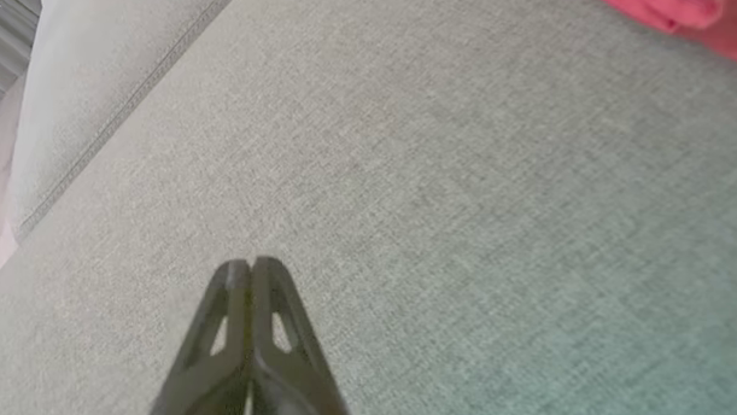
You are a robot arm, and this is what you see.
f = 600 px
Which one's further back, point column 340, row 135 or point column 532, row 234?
point column 340, row 135

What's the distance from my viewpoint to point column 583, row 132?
roughly 158 millimeters

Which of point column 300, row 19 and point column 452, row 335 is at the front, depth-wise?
point column 452, row 335

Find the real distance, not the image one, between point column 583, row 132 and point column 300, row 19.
roughly 161 millimeters

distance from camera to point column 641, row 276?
roughly 133 millimeters

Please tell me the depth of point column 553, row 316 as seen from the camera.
roughly 138 millimeters

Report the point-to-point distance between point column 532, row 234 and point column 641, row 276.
roughly 25 millimeters

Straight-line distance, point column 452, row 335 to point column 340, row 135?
roughly 88 millimeters

